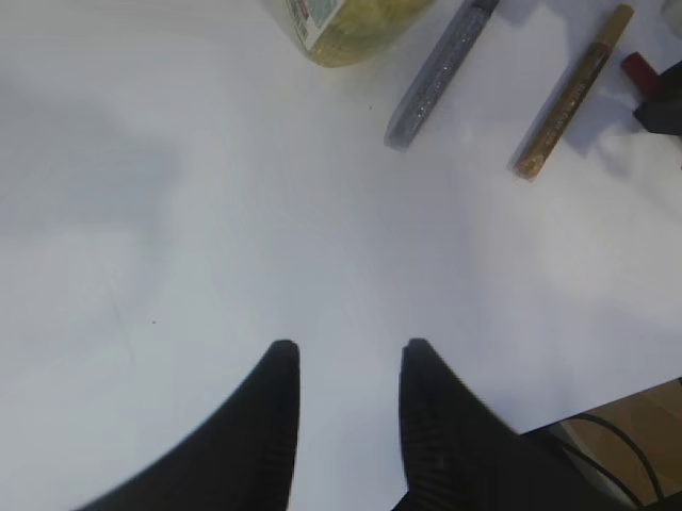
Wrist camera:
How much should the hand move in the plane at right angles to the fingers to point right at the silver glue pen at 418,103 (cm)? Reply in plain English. 4.2 cm right and 3.5 cm up.
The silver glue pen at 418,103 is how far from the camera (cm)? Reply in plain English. Depth: 31.4 cm.
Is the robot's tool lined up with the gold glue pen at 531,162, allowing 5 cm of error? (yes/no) no
